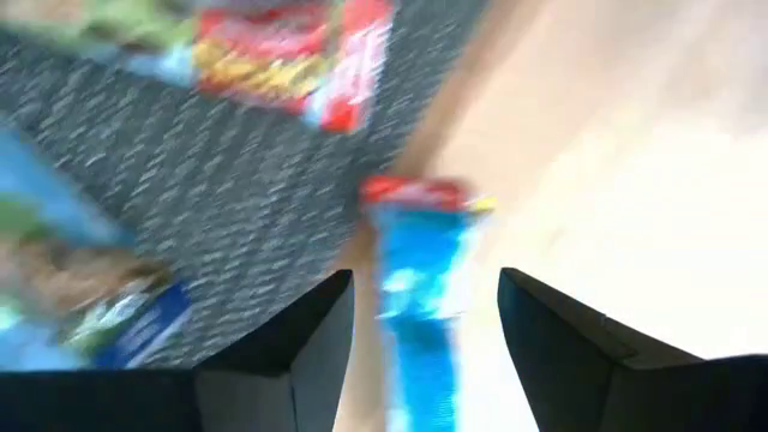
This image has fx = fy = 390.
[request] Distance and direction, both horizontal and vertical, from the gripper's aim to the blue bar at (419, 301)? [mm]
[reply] 1 mm to the left and 18 mm down
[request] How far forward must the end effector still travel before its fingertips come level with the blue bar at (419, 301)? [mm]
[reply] around 18 mm
